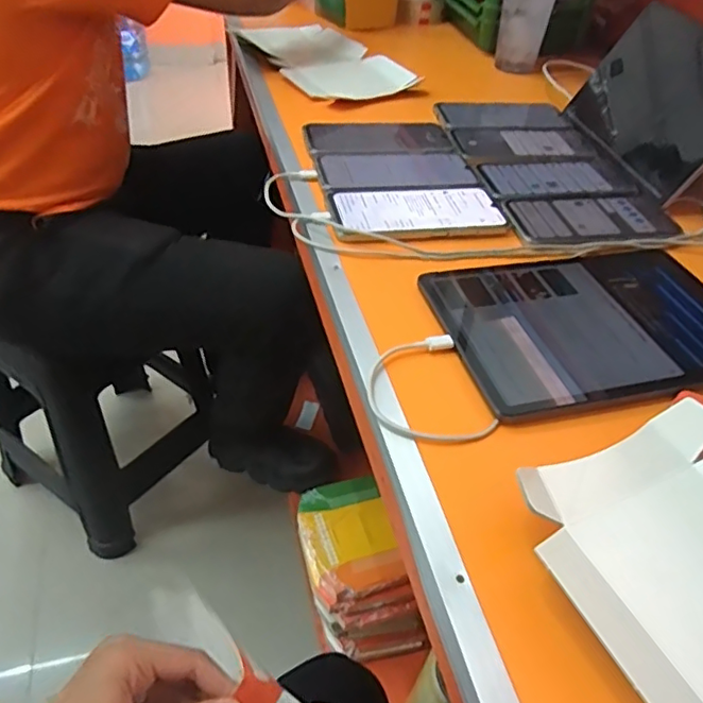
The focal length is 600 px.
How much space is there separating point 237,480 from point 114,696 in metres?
1.066

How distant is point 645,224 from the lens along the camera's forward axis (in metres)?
0.597

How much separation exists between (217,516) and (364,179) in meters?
0.978

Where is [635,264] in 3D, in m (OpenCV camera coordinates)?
(0.261, -0.079, 0.541)

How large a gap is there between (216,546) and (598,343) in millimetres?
1123

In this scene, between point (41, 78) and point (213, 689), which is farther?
point (41, 78)

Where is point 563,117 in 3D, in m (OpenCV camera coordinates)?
(0.280, -0.309, 0.783)

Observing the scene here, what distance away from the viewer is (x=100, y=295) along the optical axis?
2.672 ft

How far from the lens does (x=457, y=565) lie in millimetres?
320

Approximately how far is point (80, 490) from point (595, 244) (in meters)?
1.001

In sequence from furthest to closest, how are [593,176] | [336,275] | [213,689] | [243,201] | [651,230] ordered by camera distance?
1. [243,201]
2. [593,176]
3. [651,230]
4. [336,275]
5. [213,689]

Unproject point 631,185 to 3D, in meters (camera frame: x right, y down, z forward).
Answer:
(0.309, -0.183, 0.651)

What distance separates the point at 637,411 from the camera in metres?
0.407

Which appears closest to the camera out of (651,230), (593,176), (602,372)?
(602,372)

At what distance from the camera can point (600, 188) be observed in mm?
646

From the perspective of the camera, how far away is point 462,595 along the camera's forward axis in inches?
12.13

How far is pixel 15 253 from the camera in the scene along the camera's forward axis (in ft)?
2.640

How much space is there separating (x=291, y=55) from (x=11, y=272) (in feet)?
1.850

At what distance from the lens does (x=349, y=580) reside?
838mm

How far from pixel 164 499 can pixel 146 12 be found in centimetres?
98.1

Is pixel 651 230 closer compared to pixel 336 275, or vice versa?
pixel 336 275

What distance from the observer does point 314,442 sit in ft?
3.801
